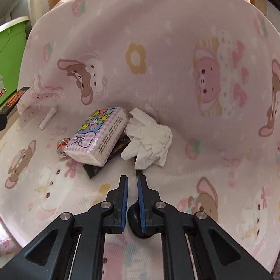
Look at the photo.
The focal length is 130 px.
Compute the depth of the curled paper strip at column 62, row 146 in camera coordinates. I need it in mm.
Around 150 mm.
What's the distance from my viewpoint to the small white roll at column 48, row 118? I need it in mm.
It's roughly 203 mm from the lens.
Along the viewing direction, how far away is the pink tissue pack at column 96, row 136? I need it in mm.
Somewhere near 126 mm.
